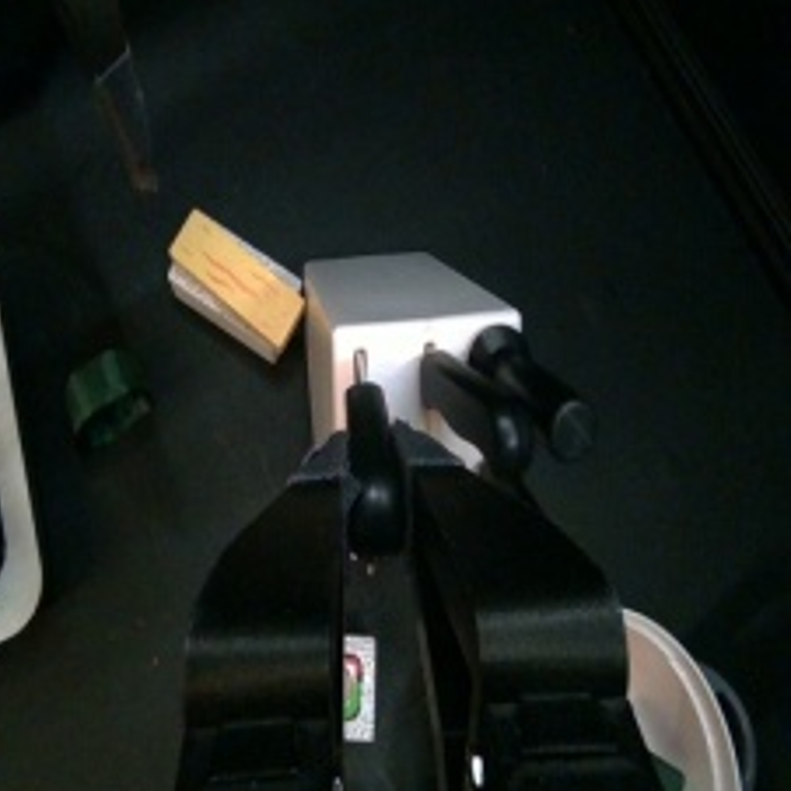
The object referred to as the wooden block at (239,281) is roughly 77 mm long.
